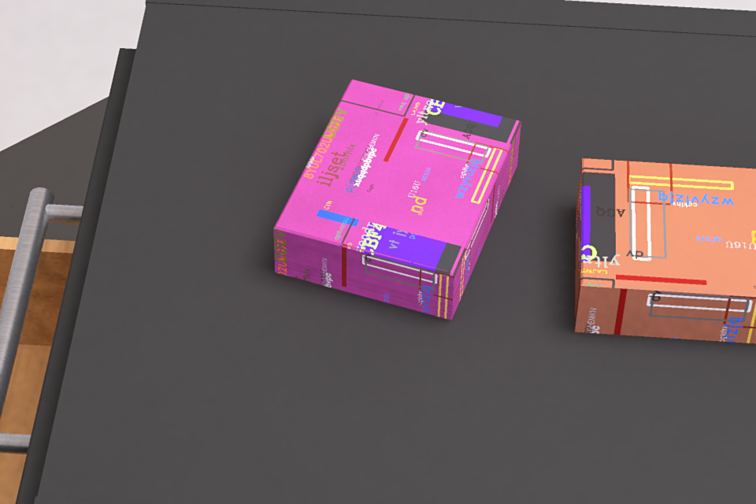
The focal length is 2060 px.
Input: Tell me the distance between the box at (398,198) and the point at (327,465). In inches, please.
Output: About 4.4 inches
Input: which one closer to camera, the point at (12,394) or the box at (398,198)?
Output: The box at (398,198)
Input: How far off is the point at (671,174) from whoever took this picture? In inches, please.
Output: About 31.1 inches
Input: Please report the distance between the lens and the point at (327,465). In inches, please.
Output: About 28.7 inches
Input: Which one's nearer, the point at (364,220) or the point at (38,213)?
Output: The point at (364,220)
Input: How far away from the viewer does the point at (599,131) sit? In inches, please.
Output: About 33.3 inches
